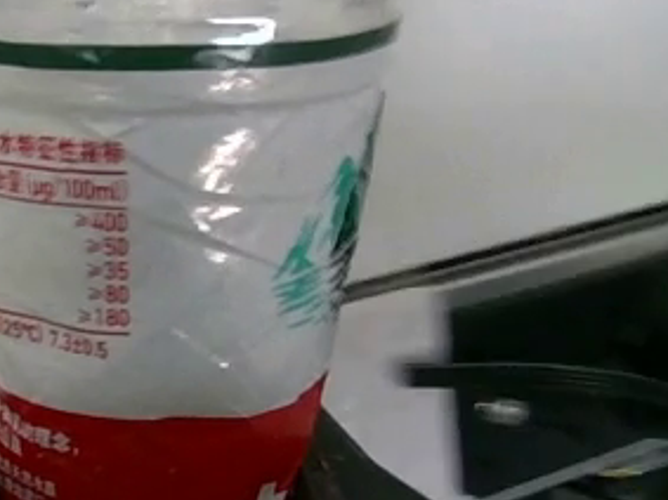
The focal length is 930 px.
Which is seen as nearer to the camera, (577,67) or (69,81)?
(69,81)

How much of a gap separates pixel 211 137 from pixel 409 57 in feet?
0.83

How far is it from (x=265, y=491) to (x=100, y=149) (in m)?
0.04

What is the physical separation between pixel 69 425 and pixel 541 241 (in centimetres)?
29.4

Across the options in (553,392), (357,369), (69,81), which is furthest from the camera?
(553,392)

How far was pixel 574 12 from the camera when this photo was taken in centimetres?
36.5

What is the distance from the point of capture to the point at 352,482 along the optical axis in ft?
0.33

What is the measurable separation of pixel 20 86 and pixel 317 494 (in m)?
0.05

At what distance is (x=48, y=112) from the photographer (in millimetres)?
82

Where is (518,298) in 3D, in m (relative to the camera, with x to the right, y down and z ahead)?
(0.066, 0.018, 0.354)

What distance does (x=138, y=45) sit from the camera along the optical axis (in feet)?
0.27

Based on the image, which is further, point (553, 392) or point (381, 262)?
point (553, 392)

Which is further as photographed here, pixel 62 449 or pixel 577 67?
pixel 577 67

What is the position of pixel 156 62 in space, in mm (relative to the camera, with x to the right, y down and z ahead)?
(-16, -17, 82)

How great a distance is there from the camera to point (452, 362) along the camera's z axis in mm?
343

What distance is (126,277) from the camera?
8.8cm

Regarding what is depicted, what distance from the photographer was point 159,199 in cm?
8.6

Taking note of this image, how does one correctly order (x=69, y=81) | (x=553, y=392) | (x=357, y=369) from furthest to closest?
(x=553, y=392) → (x=357, y=369) → (x=69, y=81)

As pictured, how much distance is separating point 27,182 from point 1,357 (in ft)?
0.07

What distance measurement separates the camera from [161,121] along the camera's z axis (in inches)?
3.31

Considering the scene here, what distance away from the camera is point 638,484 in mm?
400

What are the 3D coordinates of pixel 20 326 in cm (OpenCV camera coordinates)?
(-3.2, 0.8, 9.1)
